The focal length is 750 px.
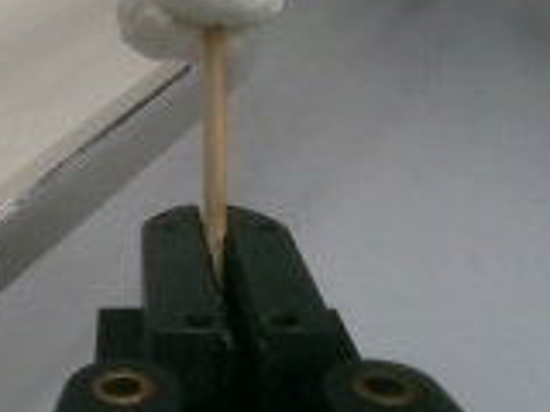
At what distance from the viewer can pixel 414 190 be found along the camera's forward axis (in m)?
0.20

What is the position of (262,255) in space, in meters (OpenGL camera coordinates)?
(-0.002, -0.006, -0.093)

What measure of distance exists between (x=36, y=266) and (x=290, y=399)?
0.09 m

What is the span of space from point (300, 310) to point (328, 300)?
9.3 cm

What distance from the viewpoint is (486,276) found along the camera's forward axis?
0.647 ft

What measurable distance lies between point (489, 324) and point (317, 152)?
5.8cm

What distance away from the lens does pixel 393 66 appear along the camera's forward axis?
233 mm

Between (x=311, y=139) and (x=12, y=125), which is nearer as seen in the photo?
(x=12, y=125)

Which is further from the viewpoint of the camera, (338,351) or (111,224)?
(111,224)

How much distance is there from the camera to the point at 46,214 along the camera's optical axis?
15.4 cm

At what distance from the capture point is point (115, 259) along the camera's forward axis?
0.15m

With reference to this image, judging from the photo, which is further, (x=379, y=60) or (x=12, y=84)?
(x=379, y=60)

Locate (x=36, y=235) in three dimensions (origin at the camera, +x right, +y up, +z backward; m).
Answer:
(-0.050, -0.006, -0.151)

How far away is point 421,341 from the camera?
17.7 cm

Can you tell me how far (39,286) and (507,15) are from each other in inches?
7.75

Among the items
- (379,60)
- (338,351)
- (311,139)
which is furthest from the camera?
(379,60)

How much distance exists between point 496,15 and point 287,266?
8.16 inches

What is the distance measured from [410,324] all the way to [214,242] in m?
0.09

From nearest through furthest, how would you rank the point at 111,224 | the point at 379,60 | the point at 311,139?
1. the point at 111,224
2. the point at 311,139
3. the point at 379,60

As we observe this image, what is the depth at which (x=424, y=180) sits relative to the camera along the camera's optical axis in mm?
209

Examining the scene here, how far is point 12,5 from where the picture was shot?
18.3 cm

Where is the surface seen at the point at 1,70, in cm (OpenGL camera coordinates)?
(-6.5, 3.2, -16.9)

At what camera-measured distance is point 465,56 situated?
0.25 m
